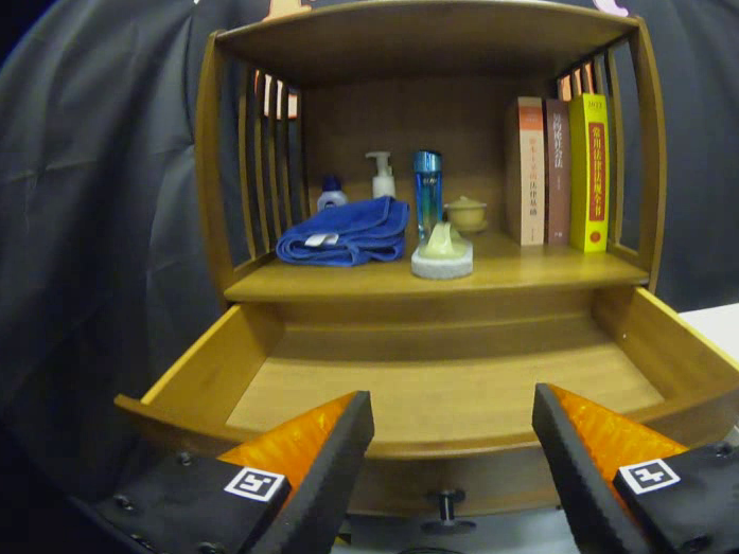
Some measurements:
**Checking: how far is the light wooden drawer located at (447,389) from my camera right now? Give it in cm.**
37.9 centimetres

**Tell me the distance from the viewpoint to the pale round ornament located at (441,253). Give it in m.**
0.401 metres

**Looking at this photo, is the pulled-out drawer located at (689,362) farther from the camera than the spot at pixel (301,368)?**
no

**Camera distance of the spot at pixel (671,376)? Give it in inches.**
9.9 inches

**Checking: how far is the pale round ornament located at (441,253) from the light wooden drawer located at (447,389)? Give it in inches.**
7.3 inches

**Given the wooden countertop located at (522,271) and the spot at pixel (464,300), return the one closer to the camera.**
the wooden countertop located at (522,271)

